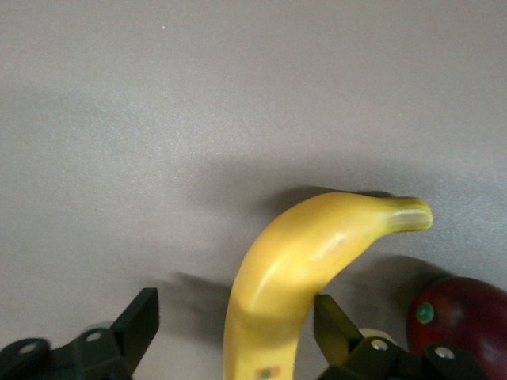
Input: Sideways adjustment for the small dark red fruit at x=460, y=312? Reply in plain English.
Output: I need to move sideways to line up with the small dark red fruit at x=460, y=312, and the move is 9.7 cm right.
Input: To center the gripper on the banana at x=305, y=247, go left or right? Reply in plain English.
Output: Aligning the TCP with the banana at x=305, y=247 requires a shift to the right.
